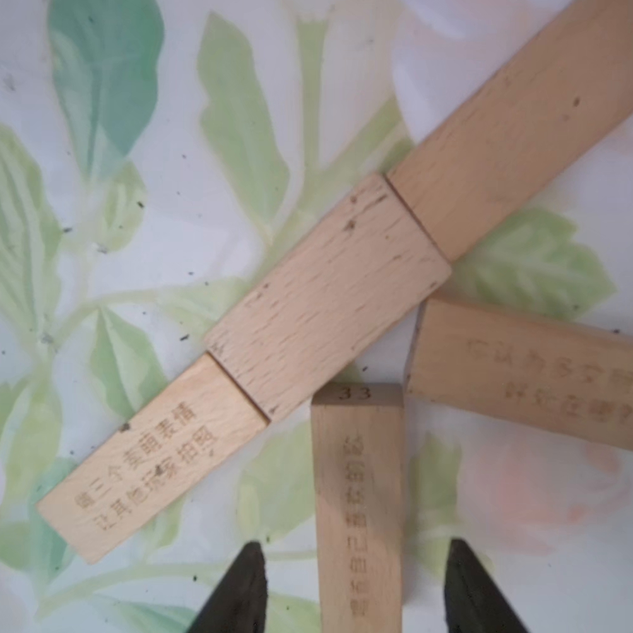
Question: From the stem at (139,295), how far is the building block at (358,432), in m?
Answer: 0.075 meters

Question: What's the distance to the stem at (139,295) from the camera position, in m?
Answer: 0.127 meters

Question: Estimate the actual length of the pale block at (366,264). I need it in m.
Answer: 0.061 meters

